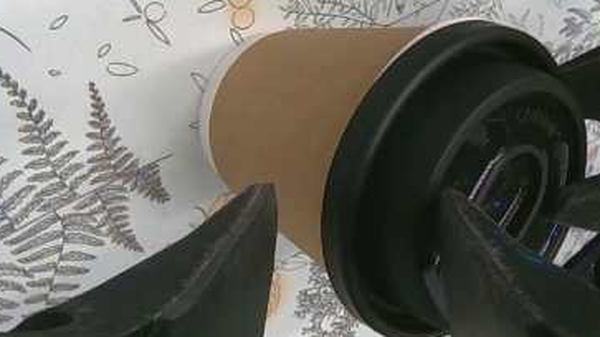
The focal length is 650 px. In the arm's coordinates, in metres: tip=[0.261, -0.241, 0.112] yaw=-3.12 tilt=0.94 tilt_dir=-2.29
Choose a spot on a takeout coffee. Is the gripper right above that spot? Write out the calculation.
Takeout coffee: pixel (364, 119)
Spot straight below the gripper: (354, 203)
Error right in the image ≈ -0.001 m
Error up in the image ≈ 0.020 m
Image right, in the arm's axes = (cos(yaw), sin(yaw)) = (cos(-3.12), sin(-3.12)) = (-1.000, -0.022)
Image up, in the arm's axes = (-sin(yaw), cos(yaw)) = (0.022, -1.000)
Move = error right * image right + error up * image up = -0.001 * (-1.000, -0.022) + 0.020 * (0.022, -1.000) = (0.001, -0.020) m
Target = tip + move = (0.261, -0.241) + (0.001, -0.020) = (0.262, -0.261) m
Length of the move = sqrt(0.001^2 + (-0.020)^2) = 0.02002 m
Lined up (within 0.02 m)? 0.02002 >= 0.02, so no
